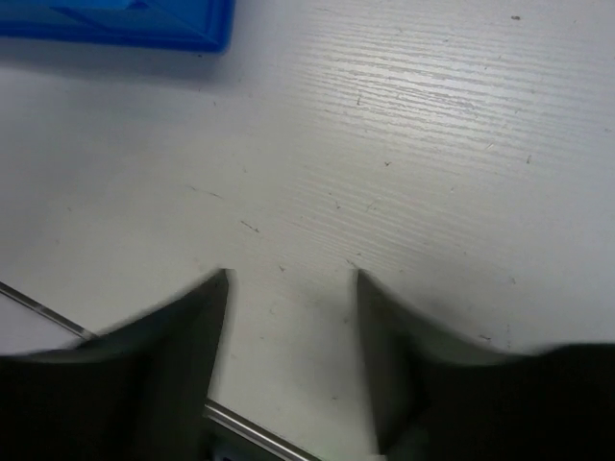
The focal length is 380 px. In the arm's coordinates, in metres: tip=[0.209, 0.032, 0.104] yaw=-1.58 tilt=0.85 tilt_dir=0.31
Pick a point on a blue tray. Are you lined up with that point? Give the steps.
Blue tray: pixel (180, 24)
Going straight down, the gripper lands at: (350, 249)
Error right in the image ≈ -0.091 m
Error up in the image ≈ 0.133 m
Image right, in the arm's axes = (cos(yaw), sin(yaw)) = (cos(-1.58), sin(-1.58)) = (-0.009, -1.000)
Image up, in the arm's axes = (-sin(yaw), cos(yaw)) = (1.000, -0.009)
Move = error right × image right + error up × image up = -0.091 × (-0.009, -1.000) + 0.133 × (1.000, -0.009) = (0.134, 0.090) m
Goal = tip + move = (0.209, 0.032) + (0.134, 0.090) = (0.343, 0.122) m
Length of the move = √(0.134² + 0.090²) = 0.161 m
Lined up (within 0.02 m)? 0.161 ≥ 0.02, so no
